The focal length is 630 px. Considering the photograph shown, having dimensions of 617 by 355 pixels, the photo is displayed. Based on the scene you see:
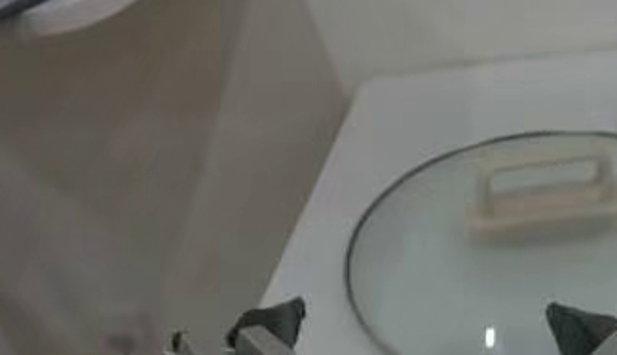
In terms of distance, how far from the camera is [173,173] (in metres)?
0.887

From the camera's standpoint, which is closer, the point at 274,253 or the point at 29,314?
the point at 274,253

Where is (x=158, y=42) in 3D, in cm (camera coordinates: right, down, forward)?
(-17.7, -16.3, 78.3)

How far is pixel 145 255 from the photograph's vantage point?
99.0 centimetres

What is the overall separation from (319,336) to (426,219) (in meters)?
0.126

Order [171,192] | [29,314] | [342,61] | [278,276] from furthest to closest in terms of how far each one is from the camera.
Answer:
[29,314], [171,192], [342,61], [278,276]

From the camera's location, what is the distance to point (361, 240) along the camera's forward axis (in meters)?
0.458

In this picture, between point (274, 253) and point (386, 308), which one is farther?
point (274, 253)

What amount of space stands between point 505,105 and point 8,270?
86.9 cm

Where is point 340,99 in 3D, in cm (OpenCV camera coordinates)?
(4.1, -9.4, 75.5)

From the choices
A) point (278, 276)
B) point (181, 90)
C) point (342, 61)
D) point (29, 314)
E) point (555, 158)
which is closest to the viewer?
point (555, 158)

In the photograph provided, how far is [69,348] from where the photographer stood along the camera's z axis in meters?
1.164

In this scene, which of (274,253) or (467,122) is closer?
(467,122)

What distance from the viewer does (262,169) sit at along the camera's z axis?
2.768ft

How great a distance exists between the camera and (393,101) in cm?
64.9

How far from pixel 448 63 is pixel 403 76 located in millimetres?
54

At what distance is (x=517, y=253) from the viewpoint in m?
0.401

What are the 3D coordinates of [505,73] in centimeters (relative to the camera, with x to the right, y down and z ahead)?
(21.0, -11.1, 64.0)

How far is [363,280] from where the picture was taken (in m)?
0.421

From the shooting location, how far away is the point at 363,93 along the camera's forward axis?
68.6 cm

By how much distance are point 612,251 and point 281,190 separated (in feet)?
1.730

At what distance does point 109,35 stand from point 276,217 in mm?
312

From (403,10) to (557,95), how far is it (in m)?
0.199
